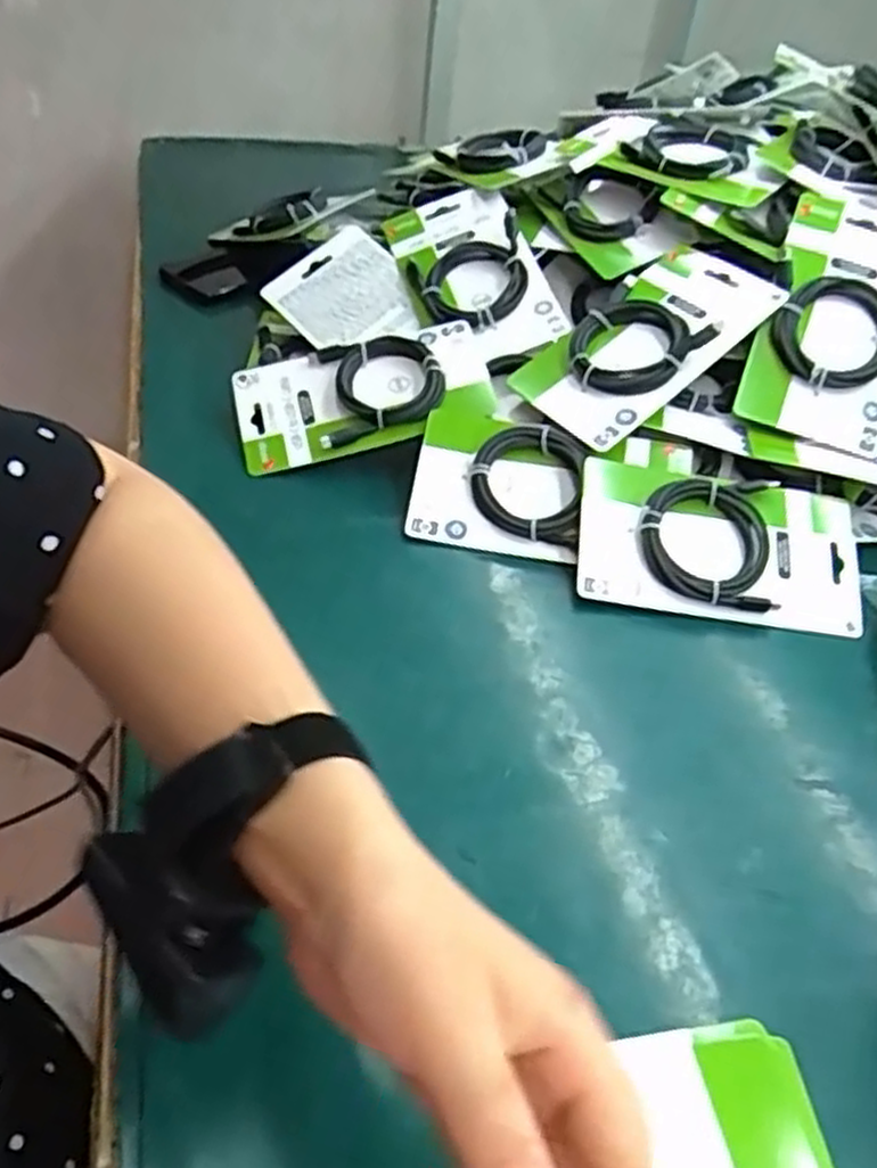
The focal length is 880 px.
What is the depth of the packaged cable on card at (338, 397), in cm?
62.6
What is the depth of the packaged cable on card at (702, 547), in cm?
55.4
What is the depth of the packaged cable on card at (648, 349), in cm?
61.7
